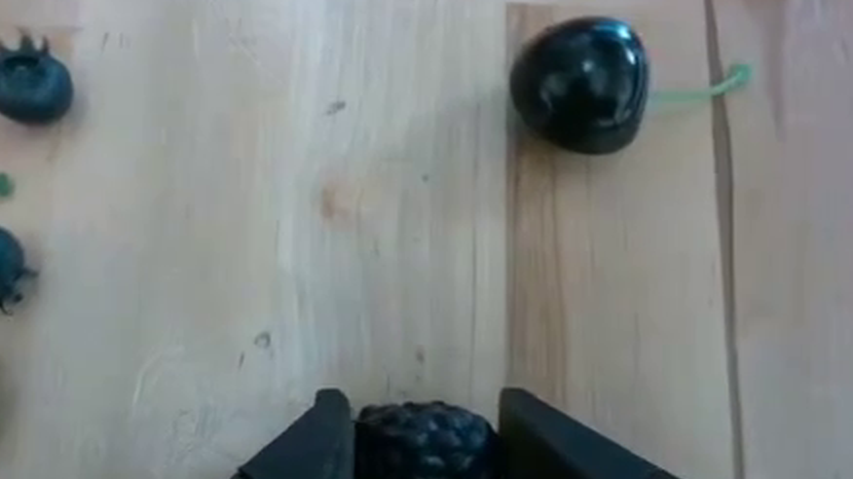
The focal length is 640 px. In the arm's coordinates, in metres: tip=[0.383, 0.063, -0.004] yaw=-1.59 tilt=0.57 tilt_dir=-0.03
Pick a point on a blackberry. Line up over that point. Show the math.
Blackberry: pixel (427, 472)
Spot straight below the gripper: (439, 426)
Gap right in the image ≈ -0.003 m
Gap up in the image ≈ -0.007 m
Image right, in the arm's axes = (cos(yaw), sin(yaw)) = (cos(-1.59), sin(-1.59)) = (-0.019, -1.000)
Image up, in the arm's axes = (-sin(yaw), cos(yaw)) = (1.000, -0.019)
Move = gap right × image right + gap up × image up = -0.003 × (-0.019, -1.000) + (-0.007) × (1.000, -0.019) = (-0.007, 0.003) m
New position = tip + move = (0.383, 0.063) + (-0.007, 0.003) = (0.376, 0.066) m
Distance to move = √((-0.007)² + 0.003²) = 0.008 m
Lined up already (within 0.02 m)? 0.008 < 0.02, so yes
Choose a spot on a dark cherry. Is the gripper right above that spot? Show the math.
Dark cherry: pixel (581, 84)
Spot straight below the gripper: (439, 426)
Gap right in the image ≈ 0.024 m
Gap up in the image ≈ 0.058 m
Image right, in the arm's axes = (cos(yaw), sin(yaw)) = (cos(-1.59), sin(-1.59)) = (-0.019, -1.000)
Image up, in the arm's axes = (-sin(yaw), cos(yaw)) = (1.000, -0.019)
Move = gap right × image right + gap up × image up = 0.024 × (-0.019, -1.000) + 0.058 × (1.000, -0.019) = (0.058, -0.025) m
New position = tip + move = (0.383, 0.063) + (0.058, -0.025) = (0.441, 0.038) m
Distance to move = √(0.058² + (-0.025)²) = 0.063 m
Lined up (within 0.02 m)? 0.063 ≥ 0.02, so no
